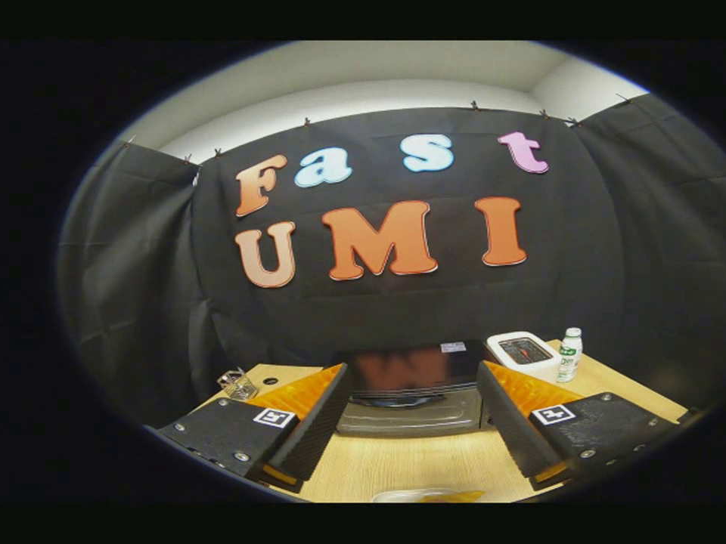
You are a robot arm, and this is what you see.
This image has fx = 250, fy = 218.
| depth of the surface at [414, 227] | 88.1 cm |
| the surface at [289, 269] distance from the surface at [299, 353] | 42.1 cm |
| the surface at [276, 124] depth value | 105.1 cm |
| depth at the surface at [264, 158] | 102.3 cm |
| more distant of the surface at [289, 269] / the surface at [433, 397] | The surface at [289, 269] |
